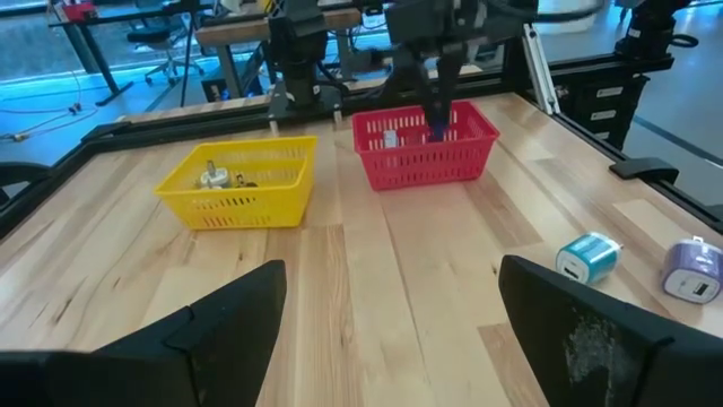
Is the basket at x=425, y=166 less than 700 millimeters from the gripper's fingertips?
Yes.

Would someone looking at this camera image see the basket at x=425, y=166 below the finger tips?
No.

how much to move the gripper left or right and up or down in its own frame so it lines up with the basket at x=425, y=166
56 millimeters to the right and 39 millimeters down.

